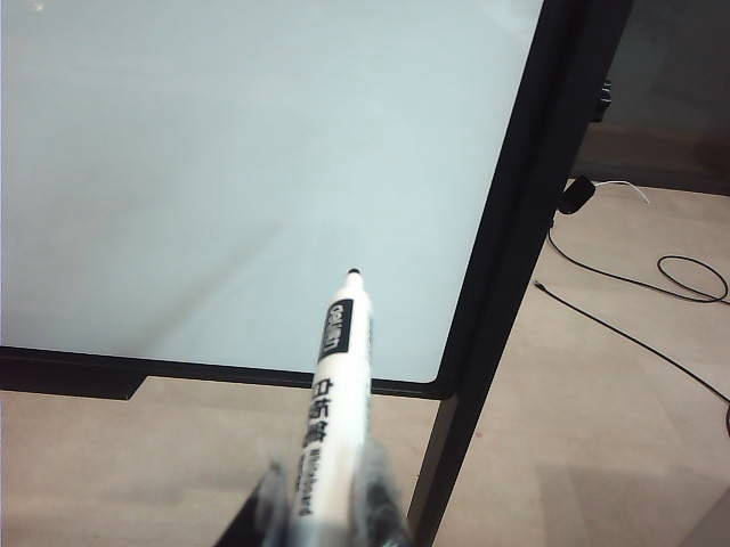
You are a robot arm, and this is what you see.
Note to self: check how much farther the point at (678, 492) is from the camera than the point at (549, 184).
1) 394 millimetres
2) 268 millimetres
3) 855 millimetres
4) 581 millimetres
3

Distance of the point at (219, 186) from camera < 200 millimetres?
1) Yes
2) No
2

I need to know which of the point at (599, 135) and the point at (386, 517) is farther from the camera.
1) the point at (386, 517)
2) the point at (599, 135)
2

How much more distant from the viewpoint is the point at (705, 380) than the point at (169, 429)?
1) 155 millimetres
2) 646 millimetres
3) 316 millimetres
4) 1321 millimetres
3

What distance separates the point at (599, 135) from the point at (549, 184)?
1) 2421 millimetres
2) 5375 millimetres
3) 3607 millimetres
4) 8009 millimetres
1

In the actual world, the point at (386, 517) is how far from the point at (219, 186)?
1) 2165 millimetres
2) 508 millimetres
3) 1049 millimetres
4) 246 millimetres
4

